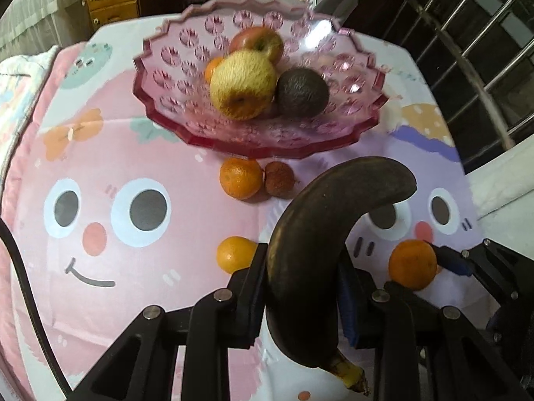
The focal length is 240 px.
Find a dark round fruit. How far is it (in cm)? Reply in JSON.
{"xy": [302, 93], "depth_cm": 21.0}
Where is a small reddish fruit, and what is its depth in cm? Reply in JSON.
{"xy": [279, 178], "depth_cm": 21.5}
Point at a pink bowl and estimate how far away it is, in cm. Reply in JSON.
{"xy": [171, 82], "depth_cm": 20.9}
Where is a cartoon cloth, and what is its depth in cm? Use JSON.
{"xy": [116, 207], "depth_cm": 18.5}
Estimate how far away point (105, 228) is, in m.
0.175
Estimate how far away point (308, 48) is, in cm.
29.1
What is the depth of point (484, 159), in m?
0.397
